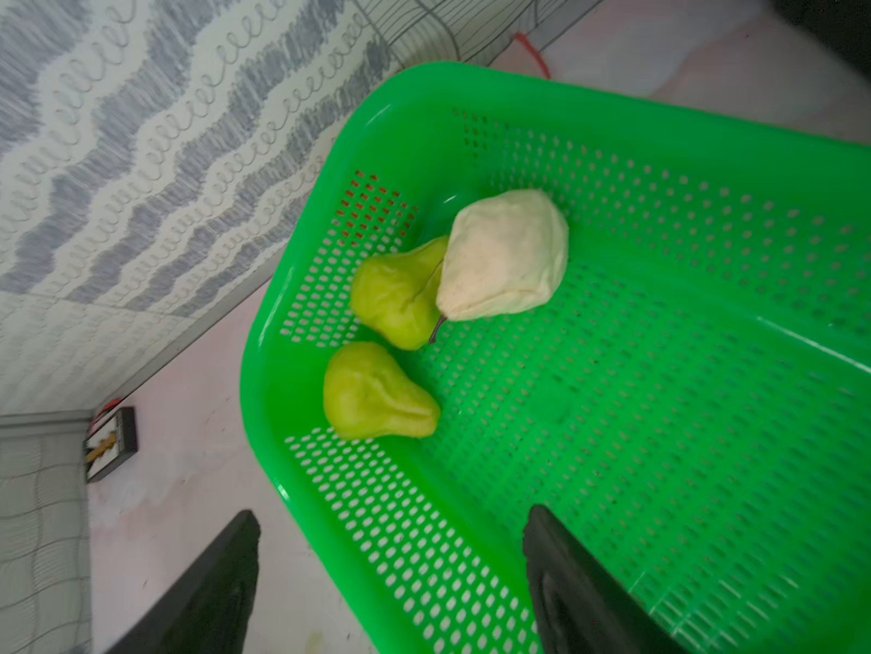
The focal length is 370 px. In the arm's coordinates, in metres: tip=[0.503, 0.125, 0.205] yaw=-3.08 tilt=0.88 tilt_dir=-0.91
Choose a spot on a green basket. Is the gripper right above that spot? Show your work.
Green basket: at (717, 453)
Going straight down, the gripper lands at: (542, 458)
Gap right in the image ≈ 0.090 m
Gap up in the image ≈ 0.008 m
Image right, in the arm's axes = (cos(yaw), sin(yaw)) = (cos(-3.08), sin(-3.08)) = (-0.998, -0.062)
Image up, in the arm's axes = (-sin(yaw), cos(yaw)) = (0.062, -0.998)
Move = gap right × image right + gap up × image up = 0.090 × (-0.998, -0.062) + 0.008 × (0.062, -0.998) = (-0.089, -0.014) m
Target = tip + move = (0.503, 0.125) + (-0.089, -0.014) = (0.414, 0.111) m
Length of the move = √((-0.089)² + (-0.014)²) = 0.090 m
Lined up (within 0.02 m)? 0.090 ≥ 0.02, so no
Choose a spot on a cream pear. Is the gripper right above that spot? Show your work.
Cream pear: at (502, 254)
Going straight down, the gripper lands at: (542, 458)
Gap right in the image ≈ 0.004 m
Gap up in the image ≈ 0.107 m
Image right, in the arm's axes = (cos(yaw), sin(yaw)) = (cos(-3.08), sin(-3.08)) = (-0.998, -0.062)
Image up, in the arm's axes = (-sin(yaw), cos(yaw)) = (0.062, -0.998)
Move = gap right × image right + gap up × image up = 0.004 × (-0.998, -0.062) + 0.107 × (0.062, -0.998) = (0.003, -0.107) m
Target = tip + move = (0.503, 0.125) + (0.003, -0.107) = (0.506, 0.018) m
Length of the move = √(0.003² + (-0.107)²) = 0.107 m
Lined up (within 0.02 m)? 0.107 ≥ 0.02, so no
